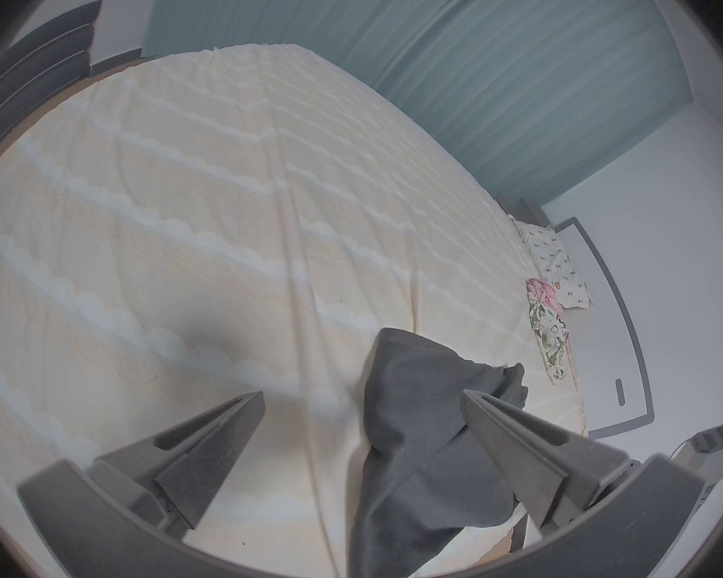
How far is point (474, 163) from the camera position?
4.306ft

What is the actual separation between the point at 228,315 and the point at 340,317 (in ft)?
0.273

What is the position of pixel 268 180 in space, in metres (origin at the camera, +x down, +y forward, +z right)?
(-0.105, 0.184, -0.089)

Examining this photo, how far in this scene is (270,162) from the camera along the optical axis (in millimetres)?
195

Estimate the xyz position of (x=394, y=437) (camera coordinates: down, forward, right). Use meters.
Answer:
(0.098, 0.124, 0.022)

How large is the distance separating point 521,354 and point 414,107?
1.413 metres

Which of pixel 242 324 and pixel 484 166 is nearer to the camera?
pixel 242 324

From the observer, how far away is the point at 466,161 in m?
1.306

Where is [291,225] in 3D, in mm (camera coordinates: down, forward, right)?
(-55, 177, -60)

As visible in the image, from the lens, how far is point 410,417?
134 mm

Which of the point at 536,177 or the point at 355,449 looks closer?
the point at 355,449

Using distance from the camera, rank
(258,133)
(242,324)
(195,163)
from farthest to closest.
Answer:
(258,133)
(195,163)
(242,324)

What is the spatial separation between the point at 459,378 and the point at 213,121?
14.70 inches

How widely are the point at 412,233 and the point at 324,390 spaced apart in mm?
243

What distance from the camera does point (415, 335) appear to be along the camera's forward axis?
19.7 centimetres

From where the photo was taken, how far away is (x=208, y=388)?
96 mm

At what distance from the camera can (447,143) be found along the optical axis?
1218mm

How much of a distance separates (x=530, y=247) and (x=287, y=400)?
1571 millimetres

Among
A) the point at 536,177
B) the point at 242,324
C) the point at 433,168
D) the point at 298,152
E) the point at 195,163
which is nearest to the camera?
the point at 242,324

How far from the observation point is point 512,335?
0.397 meters

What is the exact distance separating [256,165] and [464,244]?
1.345ft

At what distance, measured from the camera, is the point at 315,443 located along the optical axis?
113 millimetres

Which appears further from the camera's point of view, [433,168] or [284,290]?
[433,168]
